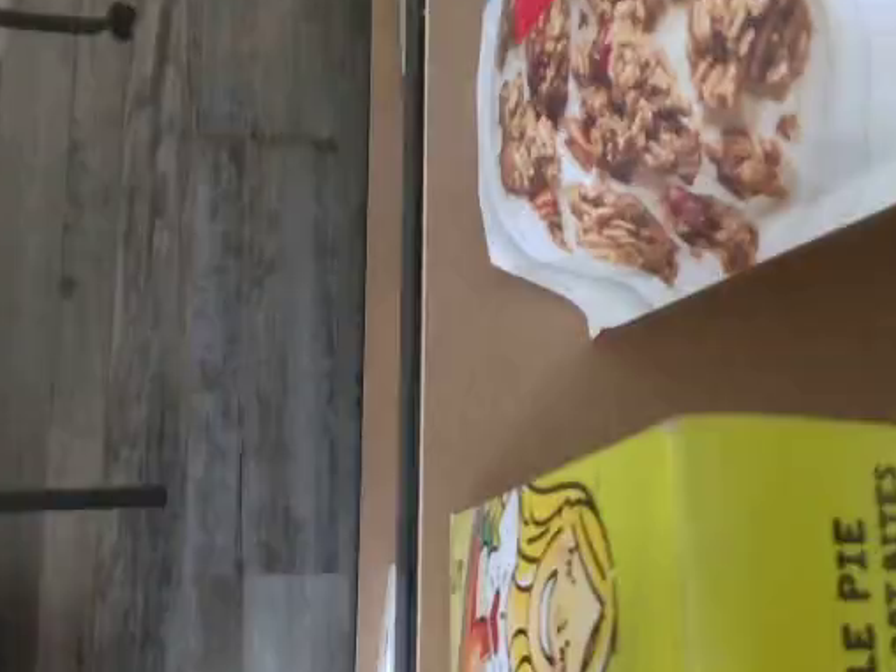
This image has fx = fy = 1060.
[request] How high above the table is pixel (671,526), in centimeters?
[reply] 15.0
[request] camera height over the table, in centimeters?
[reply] 27.2
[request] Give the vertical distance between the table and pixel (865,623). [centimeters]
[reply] 15.4
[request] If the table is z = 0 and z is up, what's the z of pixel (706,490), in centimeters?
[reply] 15.2
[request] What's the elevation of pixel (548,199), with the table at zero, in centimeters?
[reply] 4.3
